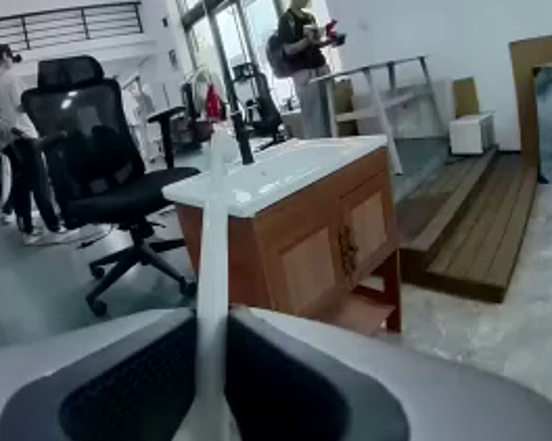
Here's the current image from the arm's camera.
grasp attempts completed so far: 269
Query: delta depth the point at [465, 93] vs the black swivel office chair at [97, 182] in centimeters? Number only.
Result: 126
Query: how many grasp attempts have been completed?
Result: 269 grasp attempts
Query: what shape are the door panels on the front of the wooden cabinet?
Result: they're rectangular.
Query: Which is farther from the spot the photo was taken from, the point at [486, 19] or the point at [65, 76]?
Result: point at [486, 19]
Query: In this picture, how far from the camera is the point at [157, 293] in centimeters? Number only.
Result: 138
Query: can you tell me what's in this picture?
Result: it's an indoor room with a wooden cabinet topped by a white sink, black office chairs, some wooden steps and a few people in the background.
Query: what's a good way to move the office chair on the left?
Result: hold it by the backrest and roll it slowly on its wheels, keeping clear of the people nearby.
Query: Looking at this photo, what's the depth of the point at [467, 93] in centimeters? Number only.
Result: 258
